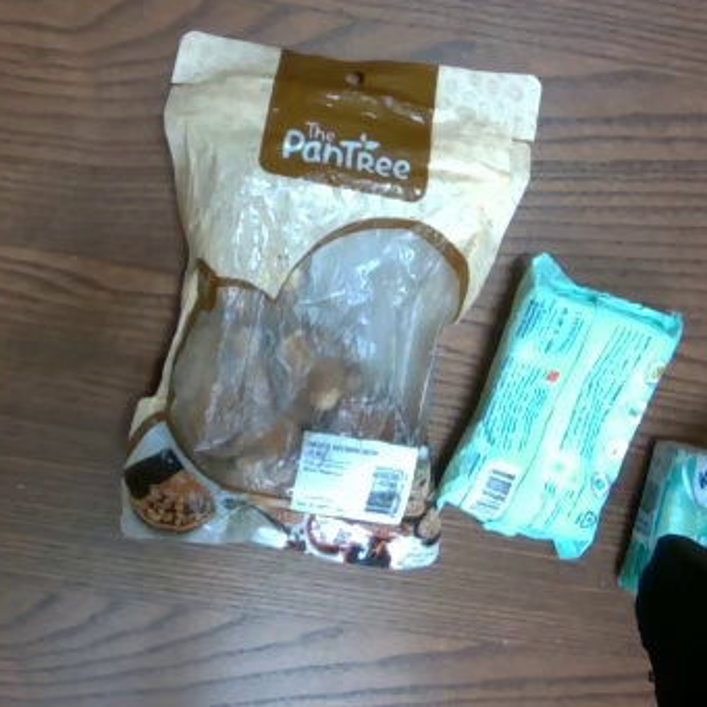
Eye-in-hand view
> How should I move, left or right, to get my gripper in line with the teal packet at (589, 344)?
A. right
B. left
A.
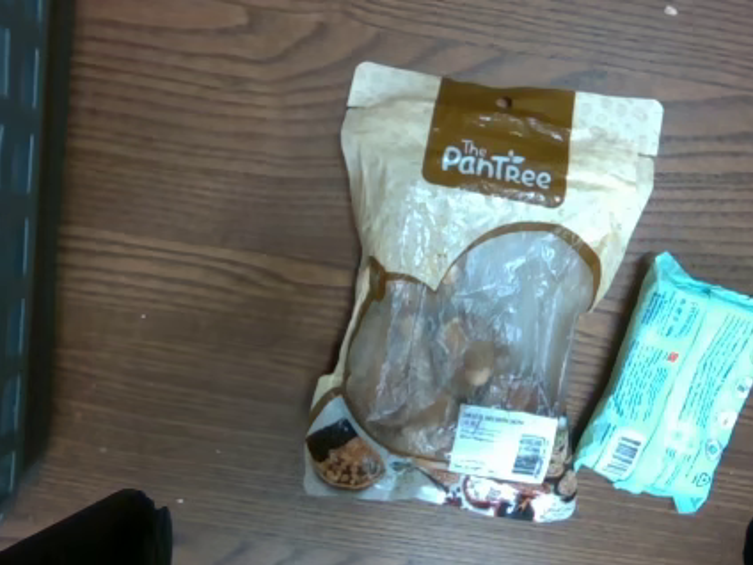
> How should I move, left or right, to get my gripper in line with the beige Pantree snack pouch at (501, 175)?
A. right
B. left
A.
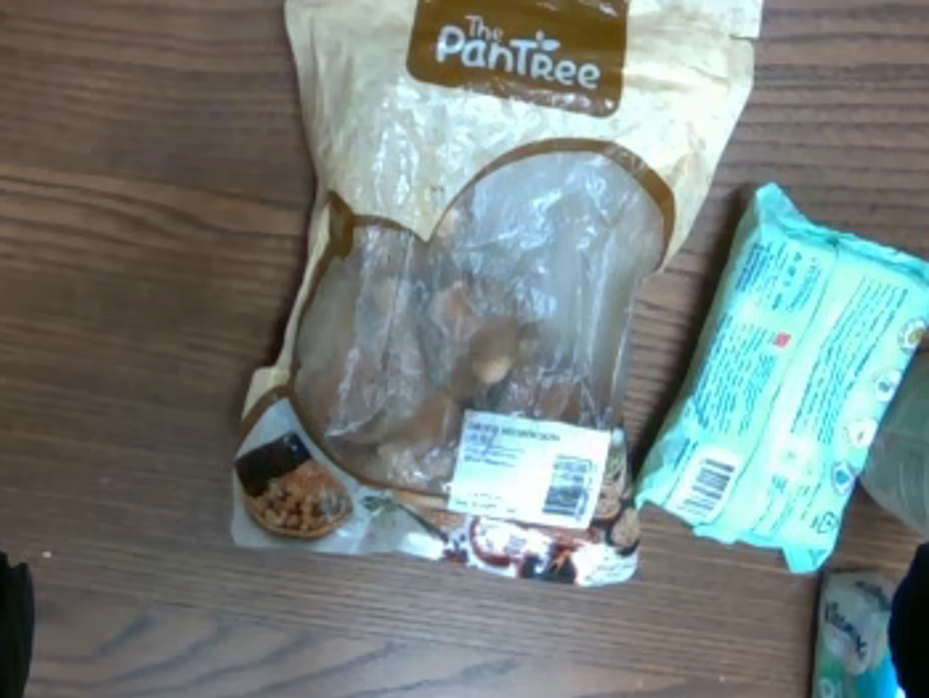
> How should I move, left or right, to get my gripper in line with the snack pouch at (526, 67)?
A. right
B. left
A.
